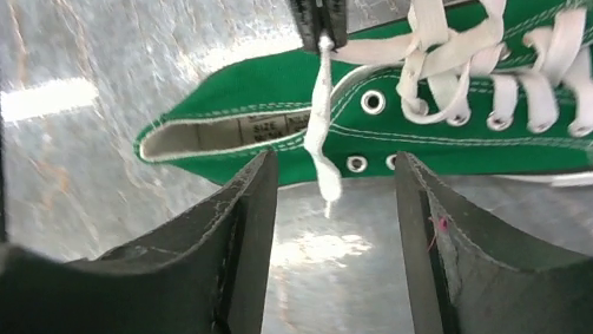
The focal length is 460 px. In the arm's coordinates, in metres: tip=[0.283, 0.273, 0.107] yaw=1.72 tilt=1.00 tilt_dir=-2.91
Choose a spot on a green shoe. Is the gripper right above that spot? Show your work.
Green shoe: pixel (584, 77)
Spot straight below the gripper: (354, 167)
Offset right in the picture ≈ 0.093 m
Offset up in the picture ≈ 0.035 m
Picture right, in the arm's axes = (cos(yaw), sin(yaw)) = (cos(1.72), sin(1.72)) = (-0.149, 0.989)
Picture up, in the arm's axes = (-sin(yaw), cos(yaw)) = (-0.989, -0.149)
Move = offset right * picture right + offset up * picture up = 0.093 * (-0.149, 0.989) + 0.035 * (-0.989, -0.149) = (-0.048, 0.087) m
New position = tip + move = (0.283, 0.273) + (-0.048, 0.087) = (0.235, 0.360) m
Distance to move = sqrt((-0.048)^2 + 0.087^2) = 0.099 m
Lined up (within 0.02 m)? 0.099 >= 0.02, so no
